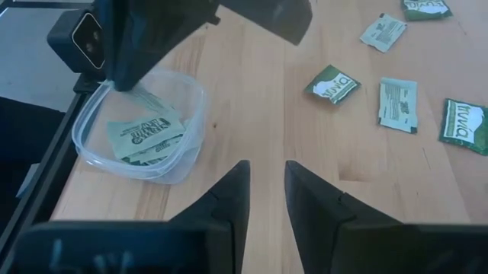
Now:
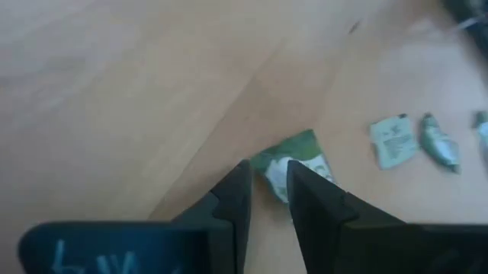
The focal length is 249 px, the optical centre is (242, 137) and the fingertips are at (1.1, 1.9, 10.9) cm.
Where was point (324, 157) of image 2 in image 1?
[342, 71]
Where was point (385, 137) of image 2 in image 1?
[375, 36]
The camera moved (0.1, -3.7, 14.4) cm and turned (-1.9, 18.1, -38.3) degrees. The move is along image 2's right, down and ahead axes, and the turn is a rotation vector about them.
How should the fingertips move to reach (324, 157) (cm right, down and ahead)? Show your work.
Same point in image 1: (342, 71)
Lens distortion: small
Without the rotation = (342, 71) rotated by (1.9, -18.1, 38.3) degrees = (284, 115)
Shift in y = 115 - 157 = -42 px
Pixels from centre = 115 - 137 = -22 px
Depth = (focal length × move down - pixels from centre × move ahead) / shift = (249 × (-3.7) - (-22) × 14.4) / (-42) = (-921.3 - (-316.8)) / (-42) = -604.5 / (-42) = 14.4 cm
Right of the camera = (x - centre x) × depth / focal length = (324 - 242) × 14.4 / 249 = 4.7 cm
Down from the camera = (y - centre y) × depth / focal length = (157 - 137) × 14.4 / 249 = 1.2 cm
From the fingertips = (right, down, depth) - fingertips = (4.7, 1.2, 14.4) - (1.1, 1.9, 10.9) = (3.6, -0.7, 3.5) cm
Would closing now pinch that exact spot? no
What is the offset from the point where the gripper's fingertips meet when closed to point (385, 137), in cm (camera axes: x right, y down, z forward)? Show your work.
Same point in image 1: (375, 36)
Lens distortion: small
Without the rotation = (375, 36) rotated by (1.9, -18.1, 38.3) degrees = (322, 109)
Shift in x = 322 - 385 = -63 px
Pixels from centre = 322 - 242 = 80 px
Depth = (focal length × move right - pixels from centre × move ahead) / shift = (249 × 0.1 - 80 × 14.4) / (-63) = (24.9 - 1152) / (-63) = -1127.1 / (-63) = 17.9 cm
Right of the camera = (x - centre x) × depth / focal length = (385 - 242) × 17.9 / 249 = 10.3 cm
Down from the camera = (y - centre y) × depth / focal length = (137 - 137) × 17.9 / 249 = 0.0 cm
From the fingertips = (right, down, depth) - fingertips = (10.3, 0.0, 17.9) - (1.1, 1.9, 10.9) = (9.2, -1.9, 7.0) cm
Would closing now pinch that exact spot? no
